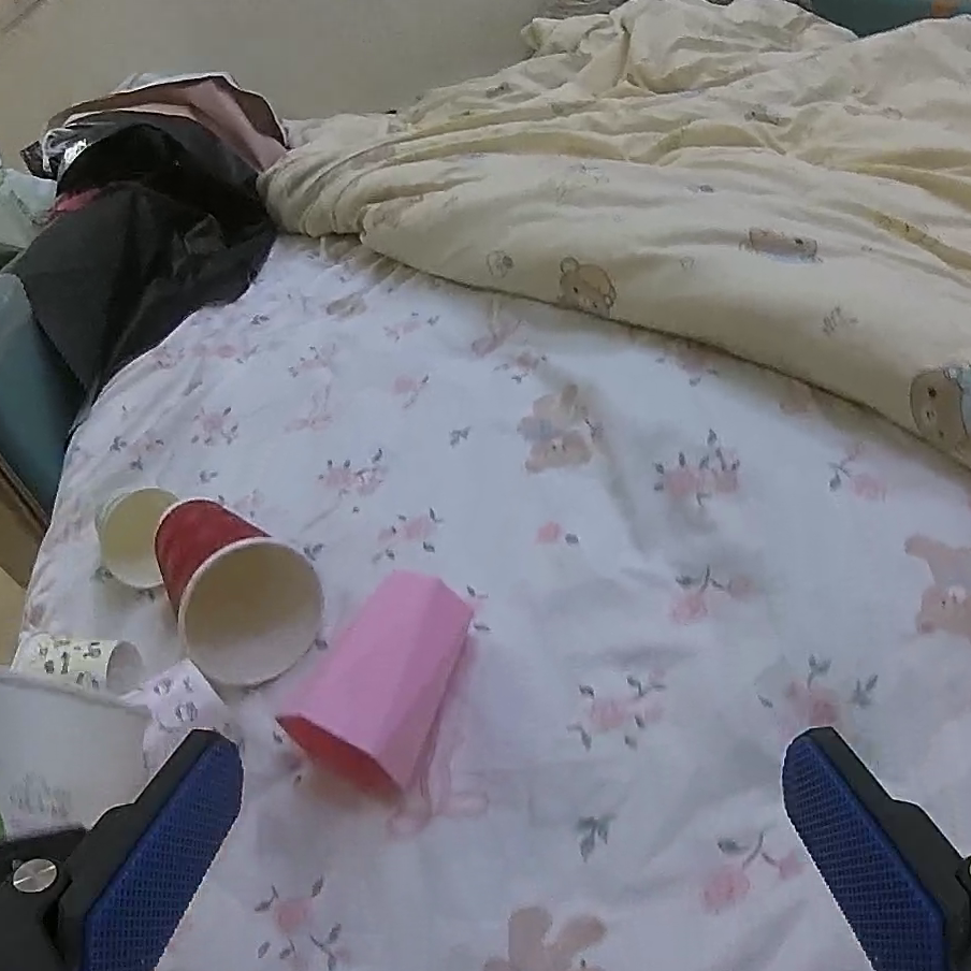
Input: Panning which way, right or left, would be a mistake if you want the white paper cup seen at (x=129, y=518) centred in the shot?
Output: right
Input: Asked which side of the pink cup seen at (x=367, y=707) the white paper cup seen at (x=129, y=518) is on, which answer would be the truth, right or left?
Output: left
Input: Which would a tape measure from the camera show a smaller reading for, the pink cup seen at (x=367, y=707) or the white paper cup seen at (x=129, y=518)?
Output: the pink cup
